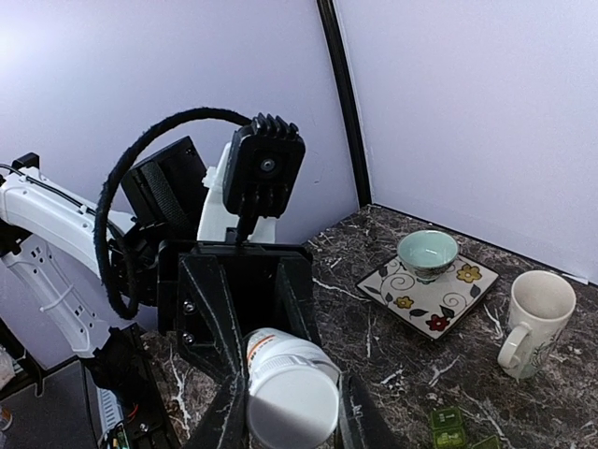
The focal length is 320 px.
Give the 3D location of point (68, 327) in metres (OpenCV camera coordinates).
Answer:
(-0.317, 0.146, 0.368)

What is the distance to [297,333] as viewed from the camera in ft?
0.498

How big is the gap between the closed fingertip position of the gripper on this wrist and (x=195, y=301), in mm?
76

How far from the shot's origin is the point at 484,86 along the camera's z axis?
0.502 meters

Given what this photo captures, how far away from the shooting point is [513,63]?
428 millimetres

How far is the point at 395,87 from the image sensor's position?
0.687 metres

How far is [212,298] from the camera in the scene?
14.7 centimetres

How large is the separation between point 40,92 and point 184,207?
1.635ft

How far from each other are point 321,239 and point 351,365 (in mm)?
386

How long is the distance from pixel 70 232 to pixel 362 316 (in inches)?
18.71

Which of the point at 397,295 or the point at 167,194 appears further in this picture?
the point at 397,295

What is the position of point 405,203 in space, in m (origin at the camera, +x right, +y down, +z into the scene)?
(0.313, -0.060, 0.836)

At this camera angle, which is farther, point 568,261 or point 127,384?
point 568,261

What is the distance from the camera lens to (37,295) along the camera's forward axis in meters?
0.342

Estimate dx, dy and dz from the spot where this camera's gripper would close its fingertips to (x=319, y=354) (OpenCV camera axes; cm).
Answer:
(0.9, -1.0, 0.4)

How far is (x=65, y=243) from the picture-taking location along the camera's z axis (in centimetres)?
28.5

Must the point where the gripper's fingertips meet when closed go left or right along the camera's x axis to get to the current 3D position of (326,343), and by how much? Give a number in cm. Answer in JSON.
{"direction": "right", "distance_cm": 6.1}

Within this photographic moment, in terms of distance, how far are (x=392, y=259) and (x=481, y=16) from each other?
0.522 m

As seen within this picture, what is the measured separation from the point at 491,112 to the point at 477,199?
0.652 ft

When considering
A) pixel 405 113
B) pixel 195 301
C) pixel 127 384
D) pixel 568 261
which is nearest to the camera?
pixel 195 301

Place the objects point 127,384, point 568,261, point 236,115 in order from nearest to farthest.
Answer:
point 236,115
point 127,384
point 568,261

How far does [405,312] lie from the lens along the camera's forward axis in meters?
0.514

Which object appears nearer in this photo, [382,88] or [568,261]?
[568,261]

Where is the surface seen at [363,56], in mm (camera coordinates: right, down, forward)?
(185, -424, 717)

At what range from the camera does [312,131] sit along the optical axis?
0.812m

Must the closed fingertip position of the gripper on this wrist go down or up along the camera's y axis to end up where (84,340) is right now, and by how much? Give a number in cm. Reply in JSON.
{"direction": "down", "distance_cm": 11.7}

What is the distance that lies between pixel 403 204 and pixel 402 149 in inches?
6.26
